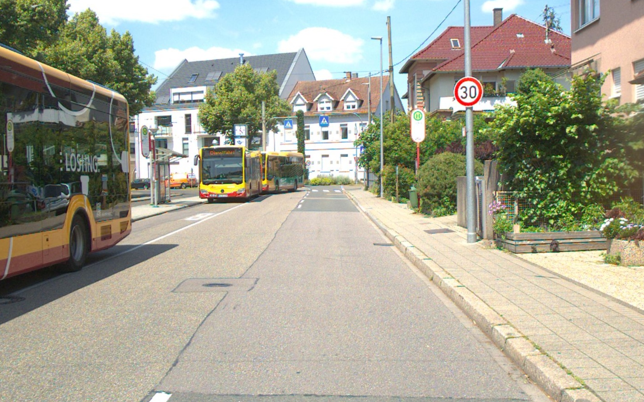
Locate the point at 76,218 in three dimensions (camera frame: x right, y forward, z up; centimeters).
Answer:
(-410, 1242, -28)

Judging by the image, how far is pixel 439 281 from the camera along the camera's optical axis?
36.7ft

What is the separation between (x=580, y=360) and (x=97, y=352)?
424 centimetres

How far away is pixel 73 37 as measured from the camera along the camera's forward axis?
1950 inches

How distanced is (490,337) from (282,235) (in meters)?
12.9

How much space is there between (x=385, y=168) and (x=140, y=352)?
1368 inches

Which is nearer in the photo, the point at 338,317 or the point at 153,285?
the point at 338,317

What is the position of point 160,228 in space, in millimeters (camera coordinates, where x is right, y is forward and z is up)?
(-4934, 22694, -816)

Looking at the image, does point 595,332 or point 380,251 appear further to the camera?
point 380,251

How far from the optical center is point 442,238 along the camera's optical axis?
1665cm

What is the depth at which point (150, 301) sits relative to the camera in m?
9.53

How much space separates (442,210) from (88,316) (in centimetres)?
1681

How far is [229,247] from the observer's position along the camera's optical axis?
1688 cm

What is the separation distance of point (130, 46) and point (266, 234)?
136 feet

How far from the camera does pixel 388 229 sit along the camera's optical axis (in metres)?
20.8

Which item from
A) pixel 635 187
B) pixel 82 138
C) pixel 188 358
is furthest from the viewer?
pixel 82 138

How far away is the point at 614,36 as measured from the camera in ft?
63.6

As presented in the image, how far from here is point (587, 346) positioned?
643cm

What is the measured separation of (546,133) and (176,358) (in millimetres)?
9744

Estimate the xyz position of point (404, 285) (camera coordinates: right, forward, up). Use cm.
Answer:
(122, 1088, -120)

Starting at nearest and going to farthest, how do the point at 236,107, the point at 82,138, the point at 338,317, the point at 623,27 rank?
the point at 338,317
the point at 82,138
the point at 623,27
the point at 236,107

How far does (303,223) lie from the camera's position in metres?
24.1

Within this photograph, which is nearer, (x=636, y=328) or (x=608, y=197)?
(x=636, y=328)
